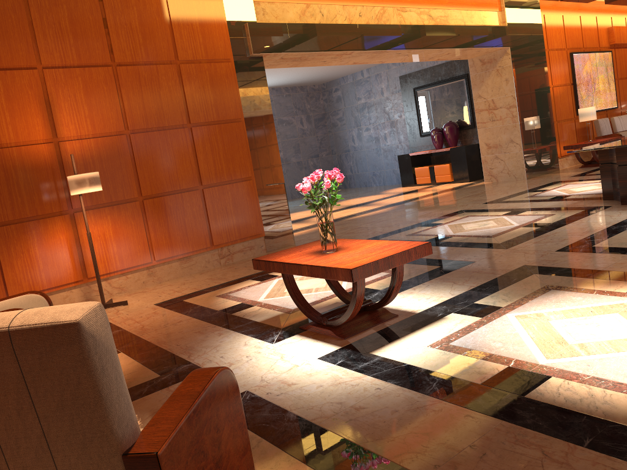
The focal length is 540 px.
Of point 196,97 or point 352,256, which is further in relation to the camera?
point 196,97

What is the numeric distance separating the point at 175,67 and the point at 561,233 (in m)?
4.92

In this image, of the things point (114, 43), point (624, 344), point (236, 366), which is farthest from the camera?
point (114, 43)

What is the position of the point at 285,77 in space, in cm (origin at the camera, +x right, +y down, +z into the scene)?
(-77, -374, 1492)

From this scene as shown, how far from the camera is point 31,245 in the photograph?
581 centimetres

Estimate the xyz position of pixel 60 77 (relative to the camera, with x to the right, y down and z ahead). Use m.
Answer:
(-2.80, -1.51, 6.01)

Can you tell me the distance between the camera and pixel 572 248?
5.00 meters

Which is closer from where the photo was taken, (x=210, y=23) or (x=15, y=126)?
(x=15, y=126)

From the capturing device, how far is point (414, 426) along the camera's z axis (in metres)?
2.37

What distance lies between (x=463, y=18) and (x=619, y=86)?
6.25m

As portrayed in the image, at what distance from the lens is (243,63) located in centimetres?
744

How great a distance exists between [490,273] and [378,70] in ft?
38.8

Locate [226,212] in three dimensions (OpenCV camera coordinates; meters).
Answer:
(-1.16, -0.02, 7.20)

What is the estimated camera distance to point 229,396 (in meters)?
1.81

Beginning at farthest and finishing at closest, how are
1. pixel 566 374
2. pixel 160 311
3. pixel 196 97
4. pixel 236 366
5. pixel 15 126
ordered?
1. pixel 196 97
2. pixel 15 126
3. pixel 160 311
4. pixel 236 366
5. pixel 566 374

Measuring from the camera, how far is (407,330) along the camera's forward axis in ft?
11.7

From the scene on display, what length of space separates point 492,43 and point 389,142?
17.6ft

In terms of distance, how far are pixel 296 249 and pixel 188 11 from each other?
4209mm

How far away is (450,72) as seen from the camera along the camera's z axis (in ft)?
44.4

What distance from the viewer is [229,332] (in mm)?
4187

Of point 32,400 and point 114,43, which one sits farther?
point 114,43

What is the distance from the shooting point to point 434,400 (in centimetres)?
257

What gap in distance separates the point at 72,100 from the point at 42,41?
0.68 meters
